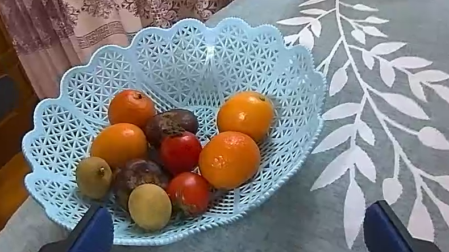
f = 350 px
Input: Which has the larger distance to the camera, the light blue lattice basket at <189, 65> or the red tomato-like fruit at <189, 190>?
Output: The more distant is the light blue lattice basket.
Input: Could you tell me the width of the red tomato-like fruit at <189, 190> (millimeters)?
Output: Something like 26 millimeters.
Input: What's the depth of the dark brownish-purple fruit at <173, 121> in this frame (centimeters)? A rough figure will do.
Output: Its depth is about 25 centimeters.
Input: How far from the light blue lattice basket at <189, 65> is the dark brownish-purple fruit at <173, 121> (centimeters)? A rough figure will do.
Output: About 8 centimeters apart.
